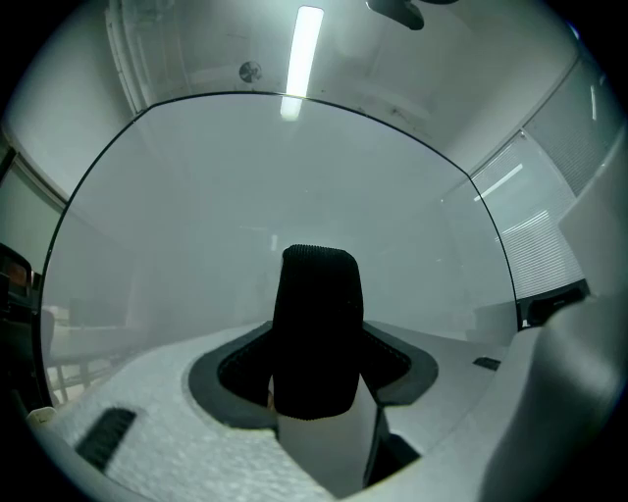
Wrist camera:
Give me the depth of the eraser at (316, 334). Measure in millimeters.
It's roughly 92 millimeters from the lens.
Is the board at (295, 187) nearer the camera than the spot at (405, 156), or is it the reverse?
The board at (295, 187), by the look of it.
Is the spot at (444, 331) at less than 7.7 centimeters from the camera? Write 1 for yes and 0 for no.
0
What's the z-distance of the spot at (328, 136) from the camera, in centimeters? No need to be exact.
Roughly 20 centimeters.
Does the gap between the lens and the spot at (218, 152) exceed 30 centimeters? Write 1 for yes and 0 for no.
0
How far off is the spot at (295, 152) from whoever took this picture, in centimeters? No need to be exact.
It's about 17 centimeters away.
